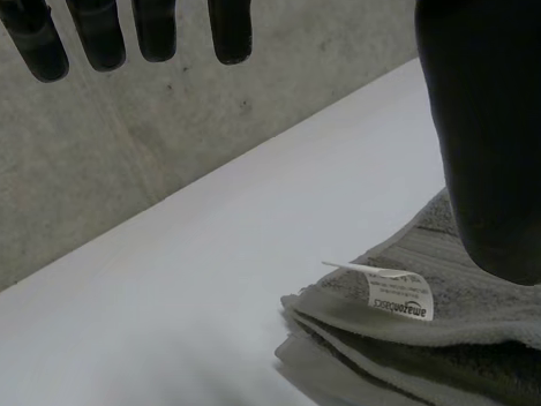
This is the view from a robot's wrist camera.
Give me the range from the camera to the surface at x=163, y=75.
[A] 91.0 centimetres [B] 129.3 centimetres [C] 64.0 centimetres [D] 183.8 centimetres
C
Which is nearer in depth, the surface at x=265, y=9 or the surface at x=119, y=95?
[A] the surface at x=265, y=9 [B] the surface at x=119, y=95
B
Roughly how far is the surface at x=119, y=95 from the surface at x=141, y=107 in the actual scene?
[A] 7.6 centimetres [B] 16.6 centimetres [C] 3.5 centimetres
C
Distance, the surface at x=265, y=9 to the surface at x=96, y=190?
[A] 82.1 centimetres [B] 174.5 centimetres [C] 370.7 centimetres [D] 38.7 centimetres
D
